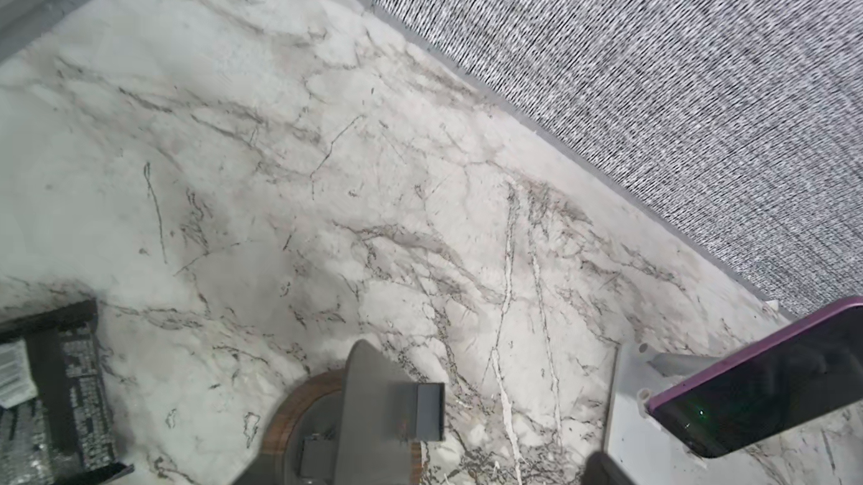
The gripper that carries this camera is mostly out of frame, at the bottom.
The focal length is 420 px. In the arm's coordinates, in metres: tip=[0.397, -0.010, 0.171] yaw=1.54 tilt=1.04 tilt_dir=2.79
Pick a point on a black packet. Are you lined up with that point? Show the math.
Black packet: pixel (33, 405)
Where the gripper would land, going straight down: (280, 481)
Offset right in the image ≈ -0.107 m
Offset up in the image ≈ 0.028 m
Image right, in the arm's axes = (cos(yaw), sin(yaw)) = (cos(1.54), sin(1.54)) = (0.031, 1.000)
Image up, in the arm's axes = (-sin(yaw), cos(yaw)) = (-1.000, 0.031)
Move = offset right × image right + offset up × image up = -0.107 × (0.031, 1.000) + 0.028 × (-1.000, 0.031) = (-0.031, -0.106) m
Target = tip + move = (0.397, -0.010) + (-0.031, -0.106) = (0.366, -0.116) m
Distance to move = √((-0.031)² + (-0.106)²) = 0.110 m
Lined up (within 0.02 m)? 0.110 ≥ 0.02, so no
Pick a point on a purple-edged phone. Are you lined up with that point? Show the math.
Purple-edged phone: pixel (783, 380)
Where the gripper would land, going straight down: (280, 481)
Offset right in the image ≈ 0.290 m
Offset up in the image ≈ 0.051 m
Image right, in the arm's axes = (cos(yaw), sin(yaw)) = (cos(1.54), sin(1.54)) = (0.031, 1.000)
Image up, in the arm's axes = (-sin(yaw), cos(yaw)) = (-1.000, 0.031)
Move = offset right × image right + offset up × image up = 0.290 × (0.031, 1.000) + 0.051 × (-1.000, 0.031) = (-0.042, 0.292) m
Target = tip + move = (0.397, -0.010) + (-0.042, 0.292) = (0.355, 0.282) m
Distance to move = √((-0.042)² + 0.292²) = 0.295 m
Lined up (within 0.02 m)? 0.295 ≥ 0.02, so no
